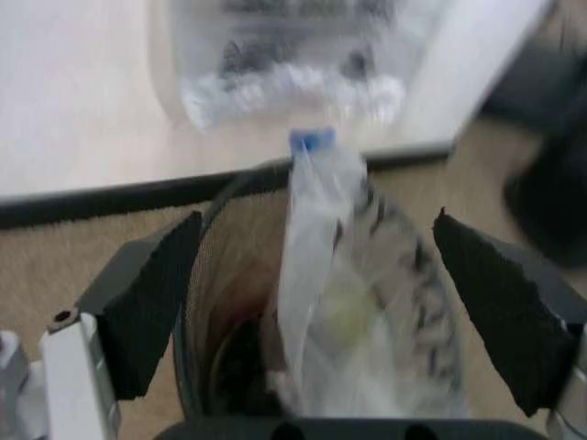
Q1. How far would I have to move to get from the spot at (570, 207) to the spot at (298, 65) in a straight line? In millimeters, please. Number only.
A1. 671

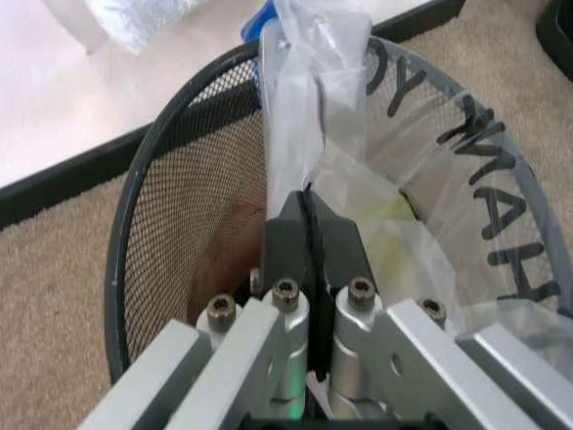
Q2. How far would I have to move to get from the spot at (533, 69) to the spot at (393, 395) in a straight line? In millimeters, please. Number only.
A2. 790

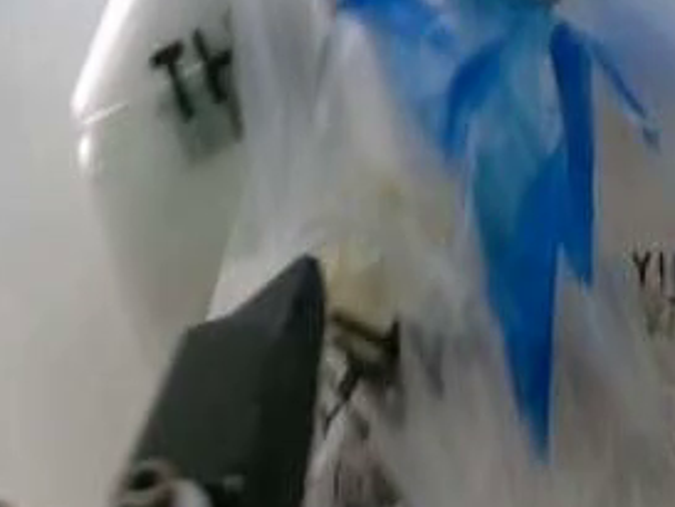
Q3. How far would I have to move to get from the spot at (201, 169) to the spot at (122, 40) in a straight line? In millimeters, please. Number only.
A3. 60

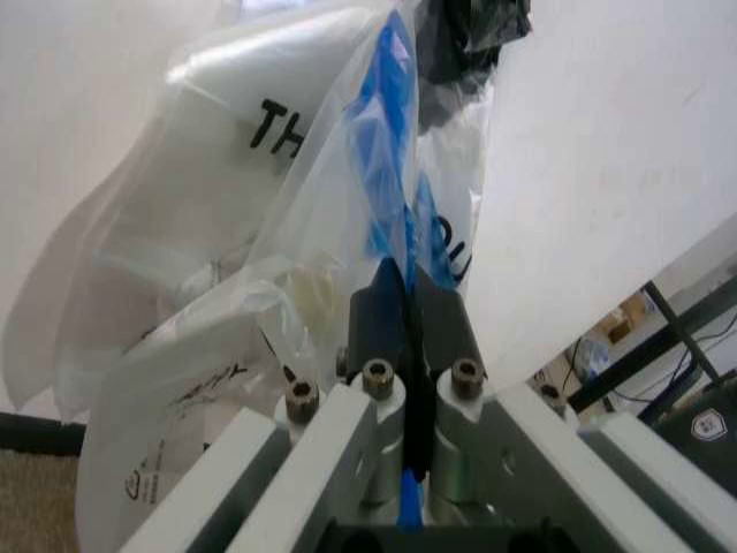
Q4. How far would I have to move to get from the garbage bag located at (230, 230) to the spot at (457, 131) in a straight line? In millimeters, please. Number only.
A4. 187

